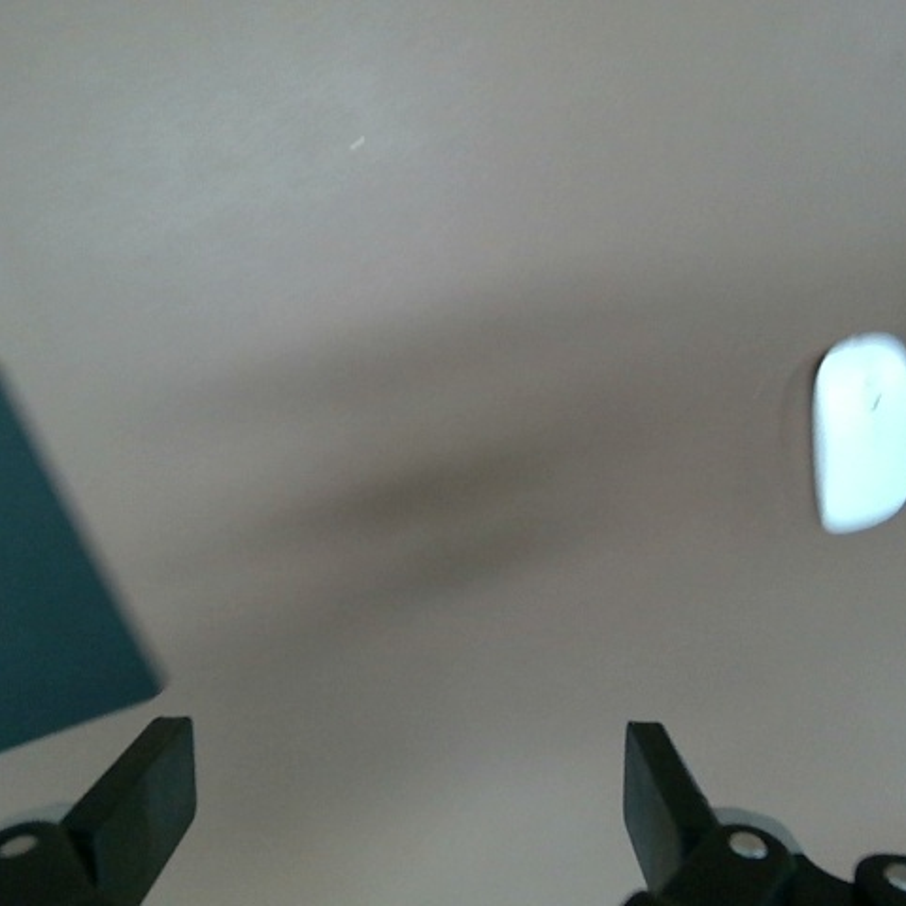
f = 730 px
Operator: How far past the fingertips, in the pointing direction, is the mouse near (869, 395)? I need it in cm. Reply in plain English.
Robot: The along-axis distance from the fingertips to the mouse near (869, 395) works out to 25.9 centimeters.
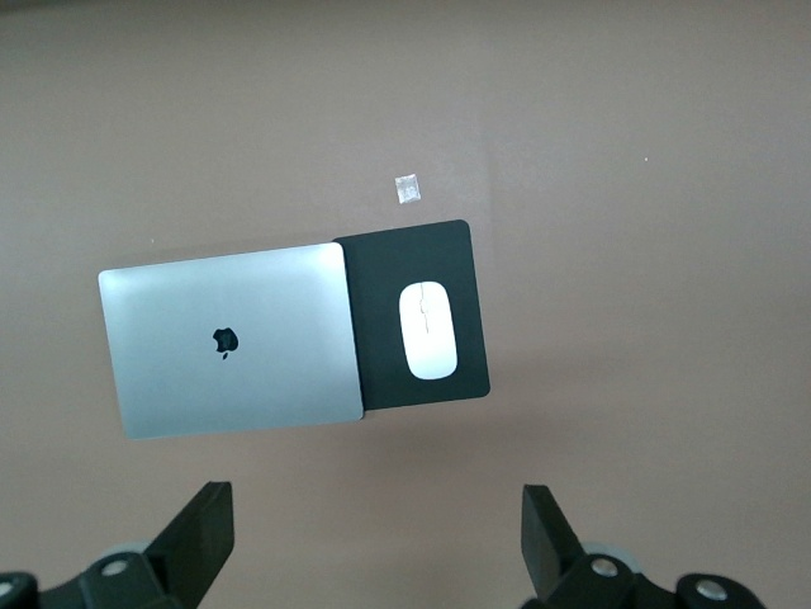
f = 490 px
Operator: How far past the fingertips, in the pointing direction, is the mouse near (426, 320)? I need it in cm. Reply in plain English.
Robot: The along-axis distance from the fingertips to the mouse near (426, 320) works out to 40.8 centimeters.
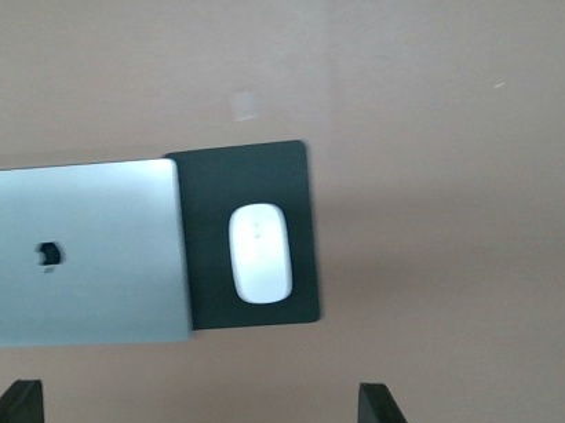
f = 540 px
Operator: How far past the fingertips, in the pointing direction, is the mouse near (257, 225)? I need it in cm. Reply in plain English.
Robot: The along-axis distance from the fingertips to the mouse near (257, 225) works out to 43.0 centimeters.
